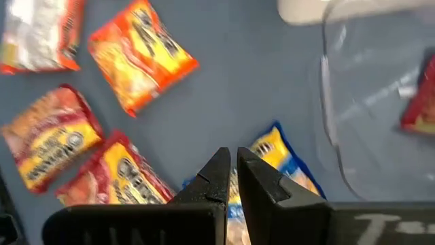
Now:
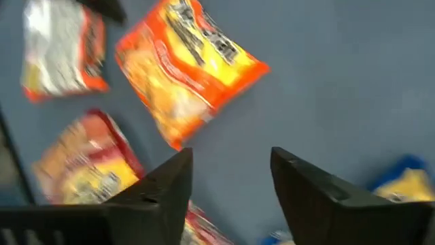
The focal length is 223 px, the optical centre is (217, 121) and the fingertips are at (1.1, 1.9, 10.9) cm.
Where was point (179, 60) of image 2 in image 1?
[138, 52]
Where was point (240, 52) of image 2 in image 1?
[180, 51]
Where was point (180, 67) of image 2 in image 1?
[138, 56]
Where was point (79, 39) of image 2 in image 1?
[58, 28]
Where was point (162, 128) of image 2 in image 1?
[121, 99]
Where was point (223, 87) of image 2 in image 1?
[168, 73]
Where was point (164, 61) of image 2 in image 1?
[127, 52]
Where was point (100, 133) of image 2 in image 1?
[70, 102]
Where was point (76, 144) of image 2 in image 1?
[47, 111]
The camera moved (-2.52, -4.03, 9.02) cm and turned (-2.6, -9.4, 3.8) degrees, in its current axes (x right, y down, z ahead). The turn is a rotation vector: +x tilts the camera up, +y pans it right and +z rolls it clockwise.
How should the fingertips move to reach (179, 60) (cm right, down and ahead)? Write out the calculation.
Same point in image 1: (138, 52)
Lens distortion: small
Corrected for the turn = (138, 52) rotated by (2.6, 9.4, -3.8) degrees = (172, 48)
Parallax in y = 48 − 60 = -12 px
Pixels from centre = 48 − 121 = -73 px
Depth = (focal length × move down − pixels from centre × move ahead) / parallax = (223 × (-4.03) − (-73) × 9.02) / (-12) = (-898.69 − (-658.46)) / (-12) = -240.23 / (-12) = 20.0 cm
Right of the camera = (x − centre x) × depth / focal length = (179 − 217) × 20.0 / 223 = -3.4 cm
Down from the camera = (y − centre y) × depth / focal length = (60 − 121) × 20.0 / 223 = -5.5 cm
From the fingertips = (right, down, depth) − fingertips = (-3.4, -5.5, 20.0) − (1.1, 1.9, 10.9) = (-4.5, -7.4, 9.1) cm
Would the fingertips close on that exact spot? no
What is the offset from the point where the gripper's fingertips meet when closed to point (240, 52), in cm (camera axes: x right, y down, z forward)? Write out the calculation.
Same point in image 1: (180, 51)
Lens distortion: small
Corrected for the turn = (180, 51) rotated by (2.6, 9.4, -3.8) degrees = (212, 42)
Parallax in x = 212 − 240 = -28 px
Pixels from centre = 212 − 217 = -5 px
Depth = (focal length × move right − pixels from centre × move ahead) / parallax = (223 × (-2.52) − (-5) × 9.02) / (-28) = (-561.96 − (-45.1)) / (-28) = -516.86 / (-28) = 18.5 cm
Right of the camera = (x − centre x) × depth / focal length = (240 − 217) × 18.5 / 223 = 1.9 cm
Down from the camera = (y − centre y) × depth / focal length = (52 − 121) × 18.5 / 223 = -5.7 cm
From the fingertips = (right, down, depth) − fingertips = (1.9, -5.7, 18.5) − (1.1, 1.9, 10.9) = (0.8, -7.6, 7.6) cm
Would the fingertips close on that exact spot? no
